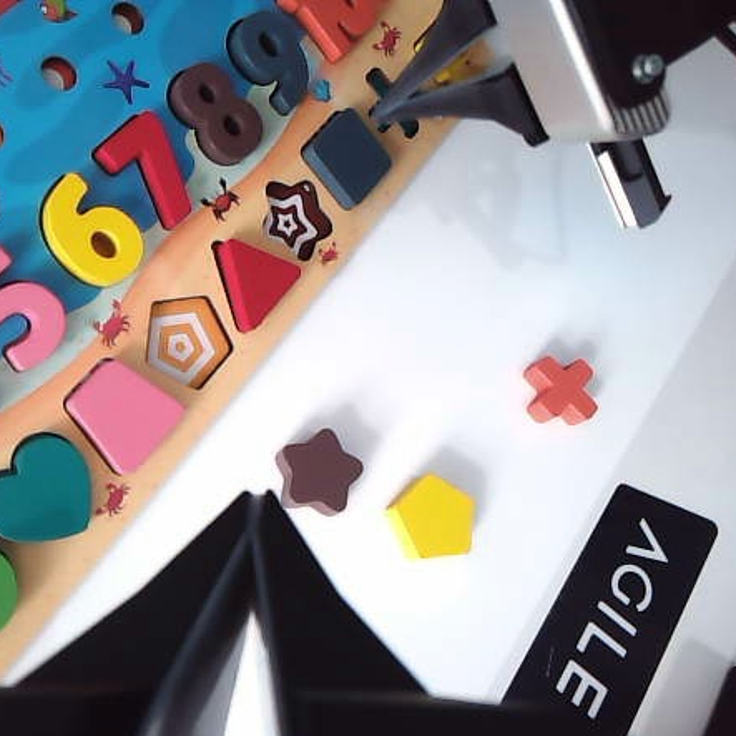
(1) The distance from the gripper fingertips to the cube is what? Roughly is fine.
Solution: Approx. 23 cm.
